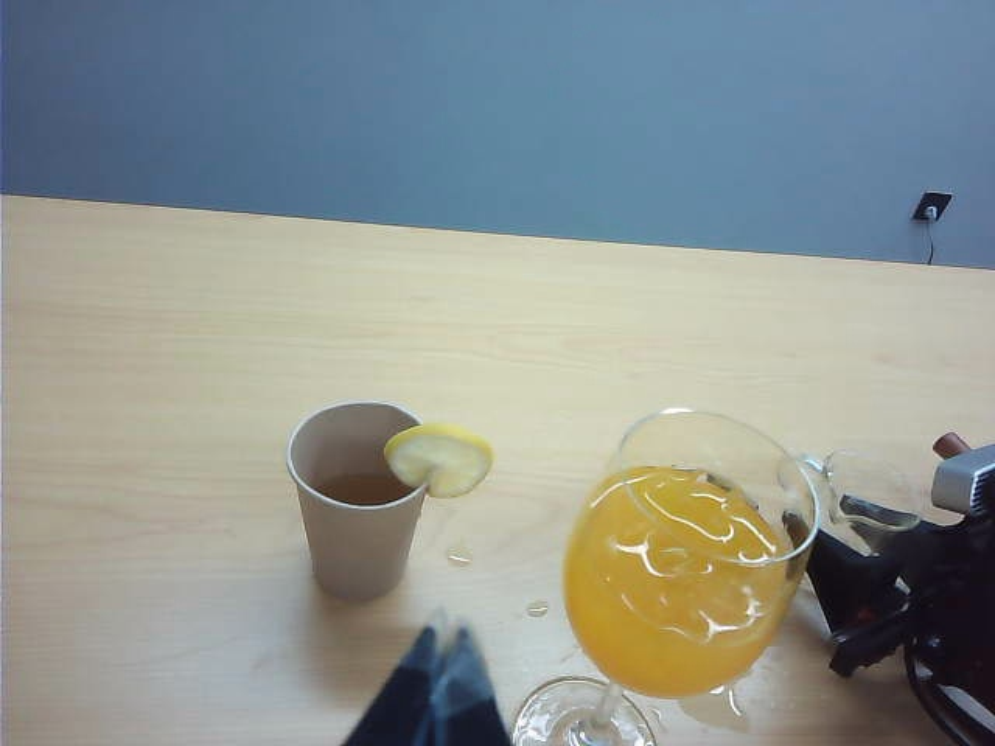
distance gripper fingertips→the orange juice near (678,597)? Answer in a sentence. Measured from the fingertips, the orange juice near (678,597) is 0.162 m away.
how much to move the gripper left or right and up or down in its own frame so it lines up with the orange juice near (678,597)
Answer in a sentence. The sideways and vertical offset from the gripper's axis to the orange juice near (678,597) is 0.065 m to the right and 0.102 m down.
